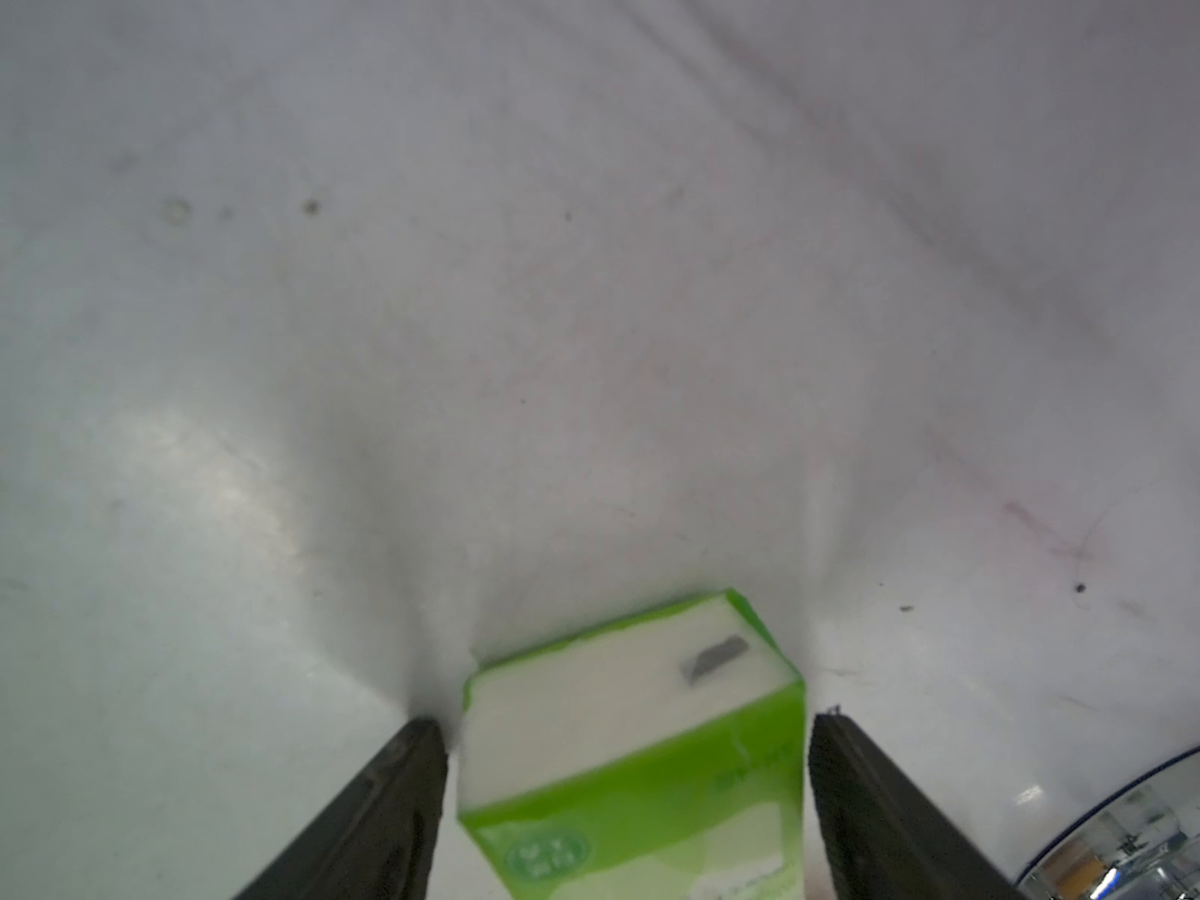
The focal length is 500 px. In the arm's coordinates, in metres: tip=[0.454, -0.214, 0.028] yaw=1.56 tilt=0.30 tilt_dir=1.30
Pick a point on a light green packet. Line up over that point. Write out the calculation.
Light green packet: pixel (680, 820)
Spot straight below the gripper: (605, 735)
Offset right in the picture ≈ 0.005 m
Offset up in the picture ≈ 0.012 m (as if seen from straight overhead; perspective puts the point's pixel below the landing spot)
Picture right, in the arm's axes = (cos(yaw), sin(yaw)) = (cos(1.56), sin(1.56)) = (0.011, 1.000)
Picture up, in the arm's axes = (-sin(yaw), cos(yaw)) = (-1.000, 0.011)
Move = offset right × picture right + offset up × picture up = 0.005 × (0.011, 1.000) + 0.012 × (-1.000, 0.011) = (-0.012, 0.005) m
New position = tip + move = (0.454, -0.214) + (-0.012, 0.005) = (0.442, -0.209) m
Distance to move = √((-0.012)² + 0.005²) = 0.013 m
Lined up already (within 0.02 m)? 0.013 < 0.02, so yes
